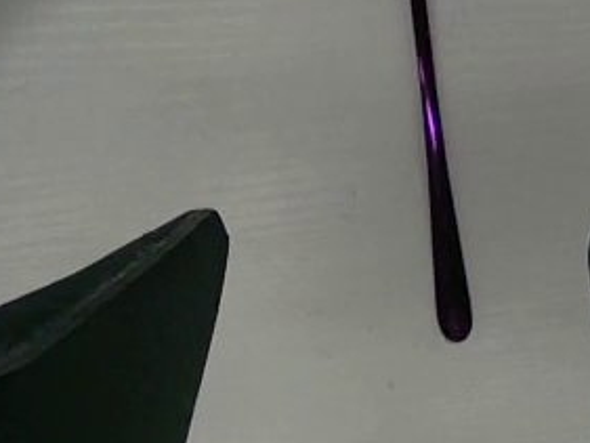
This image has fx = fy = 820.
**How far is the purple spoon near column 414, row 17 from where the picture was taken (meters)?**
0.230 metres

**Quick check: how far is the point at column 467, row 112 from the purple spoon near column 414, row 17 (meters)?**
0.034 metres

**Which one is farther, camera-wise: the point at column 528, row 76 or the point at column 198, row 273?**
the point at column 528, row 76

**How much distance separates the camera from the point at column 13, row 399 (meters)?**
0.087 metres

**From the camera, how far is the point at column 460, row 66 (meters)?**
0.237 metres

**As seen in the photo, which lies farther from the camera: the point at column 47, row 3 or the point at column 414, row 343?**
the point at column 414, row 343

